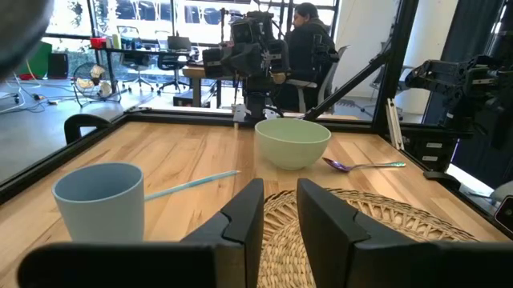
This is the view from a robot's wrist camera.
To avoid the thin blue stick located at (218, 176), the gripper should sidestep right.
To line the pale green bowl located at (292, 149) up with the gripper, the robot's other arm would have to move it in this image to the left.
